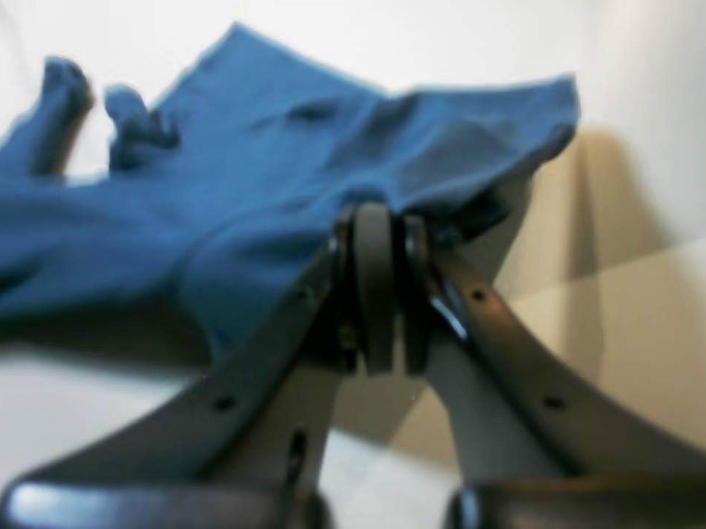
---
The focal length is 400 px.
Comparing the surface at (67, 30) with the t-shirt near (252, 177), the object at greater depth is the surface at (67, 30).
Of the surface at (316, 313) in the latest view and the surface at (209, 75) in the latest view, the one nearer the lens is the surface at (316, 313) in the latest view.
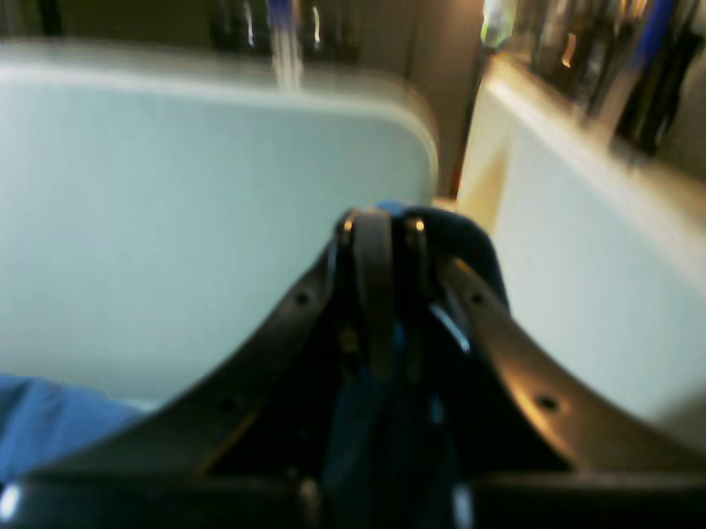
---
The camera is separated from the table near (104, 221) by 53.1 cm.
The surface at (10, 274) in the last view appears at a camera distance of 57.3 cm.
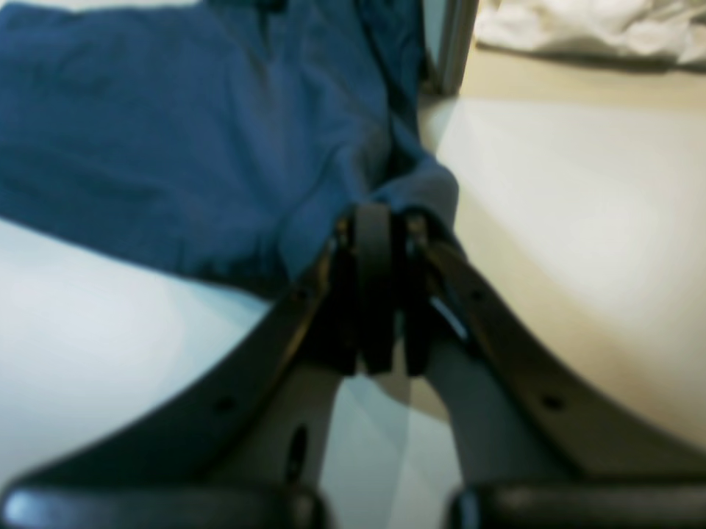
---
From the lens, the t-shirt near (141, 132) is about 31.1 cm away.
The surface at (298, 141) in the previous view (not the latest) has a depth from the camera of 46.9 cm.
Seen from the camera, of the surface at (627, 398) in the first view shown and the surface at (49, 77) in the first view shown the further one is the surface at (49, 77) in the first view shown.
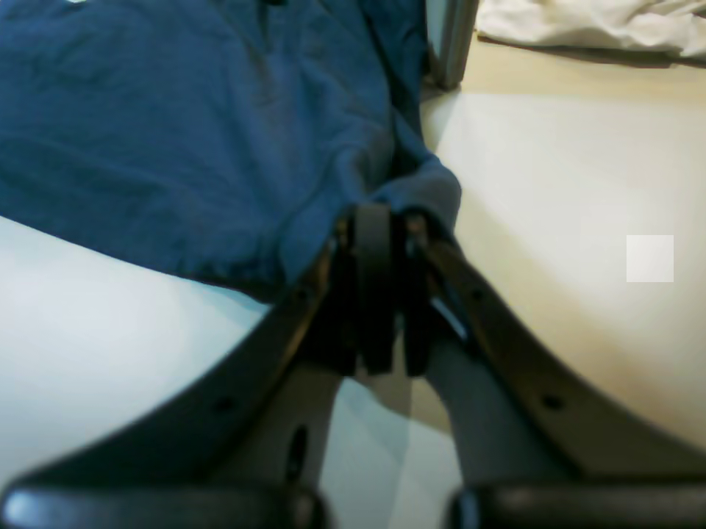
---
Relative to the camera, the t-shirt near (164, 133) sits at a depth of 30.8 cm.
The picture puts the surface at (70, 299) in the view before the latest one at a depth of 28.7 cm.
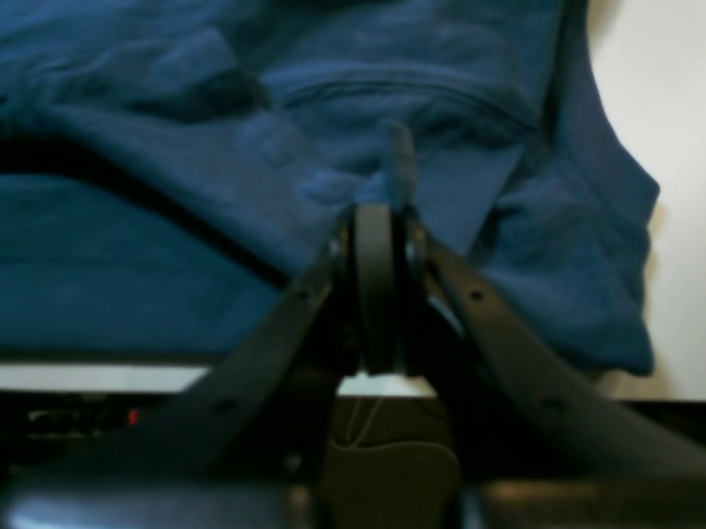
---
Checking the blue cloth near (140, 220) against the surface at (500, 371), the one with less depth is the surface at (500, 371).
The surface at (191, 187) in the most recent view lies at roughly 15.3 cm from the camera.
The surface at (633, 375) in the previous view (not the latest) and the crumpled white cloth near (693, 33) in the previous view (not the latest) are 41.6 cm apart.
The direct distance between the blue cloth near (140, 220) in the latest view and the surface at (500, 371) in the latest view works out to 15.4 cm.
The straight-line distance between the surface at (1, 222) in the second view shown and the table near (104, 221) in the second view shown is 12.8 cm.
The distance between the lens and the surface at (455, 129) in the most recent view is 16.0 cm.
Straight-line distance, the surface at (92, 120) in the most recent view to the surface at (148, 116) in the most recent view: 1.9 cm.
